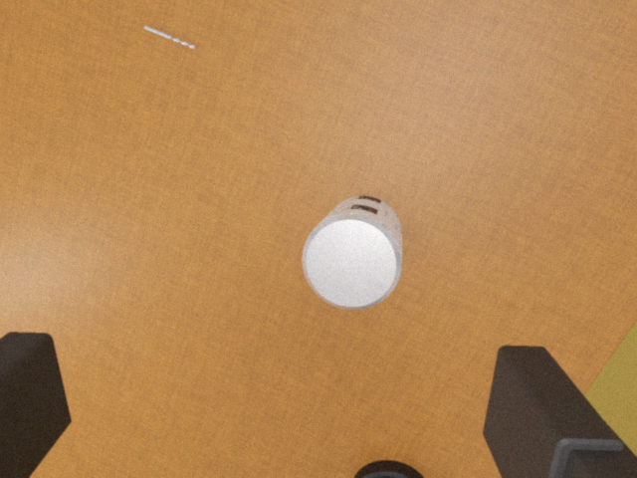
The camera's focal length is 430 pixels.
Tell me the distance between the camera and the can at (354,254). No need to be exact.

313 millimeters

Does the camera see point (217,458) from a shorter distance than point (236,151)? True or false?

false

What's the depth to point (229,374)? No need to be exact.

486 millimeters

